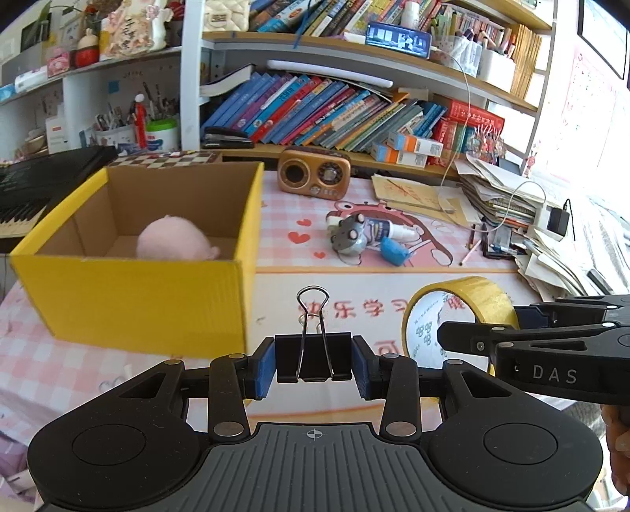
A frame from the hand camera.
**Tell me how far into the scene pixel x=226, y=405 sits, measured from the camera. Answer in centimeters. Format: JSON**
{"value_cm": 6.9}

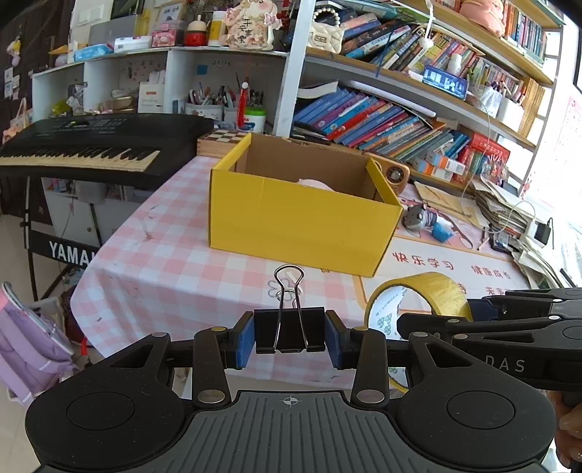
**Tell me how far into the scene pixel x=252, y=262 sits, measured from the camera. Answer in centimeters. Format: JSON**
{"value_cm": 36.3}

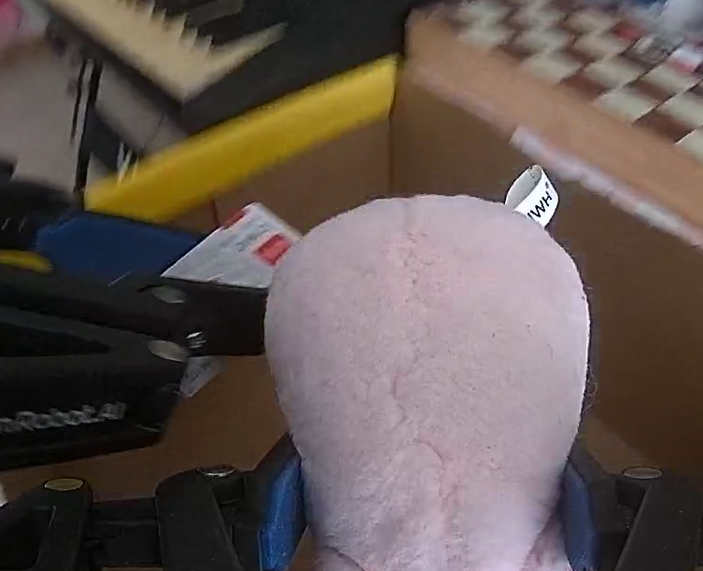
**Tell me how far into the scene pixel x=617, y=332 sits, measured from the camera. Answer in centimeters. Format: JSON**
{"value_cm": 25.3}

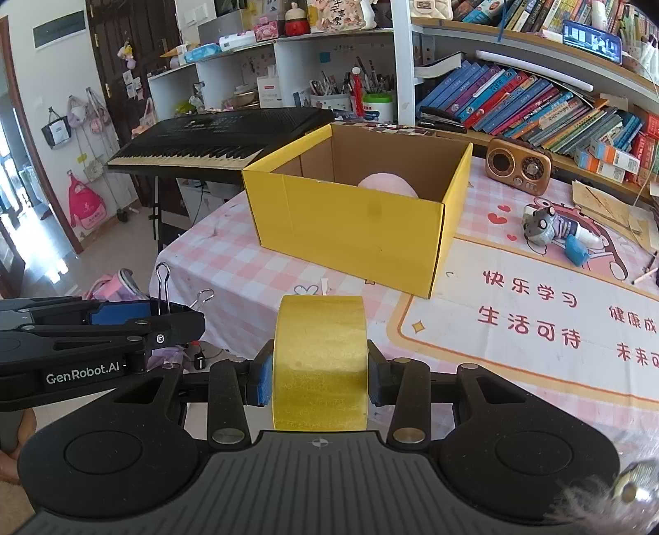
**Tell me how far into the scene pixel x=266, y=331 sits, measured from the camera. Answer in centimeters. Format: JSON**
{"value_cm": 37.7}

